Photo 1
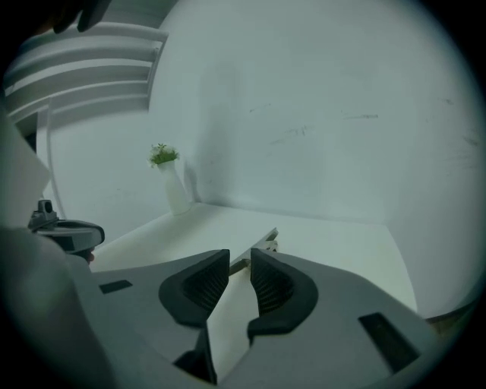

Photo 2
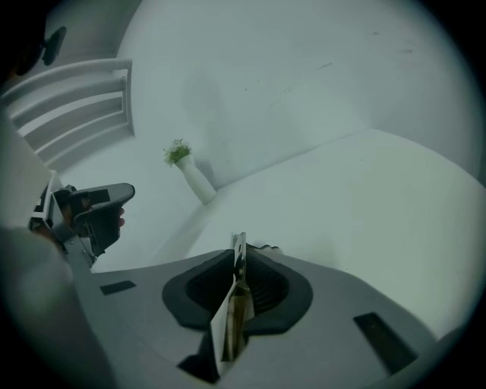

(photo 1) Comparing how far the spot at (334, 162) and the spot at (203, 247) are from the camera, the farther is the spot at (203, 247).
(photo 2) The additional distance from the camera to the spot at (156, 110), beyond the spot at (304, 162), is 21.3 cm.
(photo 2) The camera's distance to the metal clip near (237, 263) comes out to 9.8 cm.
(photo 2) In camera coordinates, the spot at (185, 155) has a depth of 46.7 cm.
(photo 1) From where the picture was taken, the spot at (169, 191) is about 44.3 cm away.
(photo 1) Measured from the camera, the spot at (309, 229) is 24.8 cm away.
